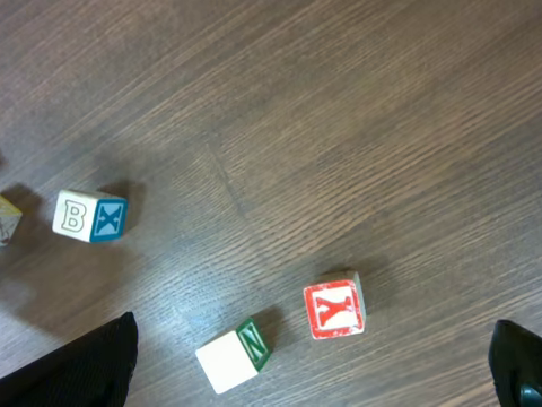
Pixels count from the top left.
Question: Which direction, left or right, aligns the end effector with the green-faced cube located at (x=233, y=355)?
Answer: left

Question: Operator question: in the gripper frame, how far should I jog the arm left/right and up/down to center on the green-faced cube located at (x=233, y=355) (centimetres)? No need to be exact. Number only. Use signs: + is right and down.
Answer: (-5, 10)

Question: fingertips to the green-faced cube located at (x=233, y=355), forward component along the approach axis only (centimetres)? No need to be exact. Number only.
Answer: 9

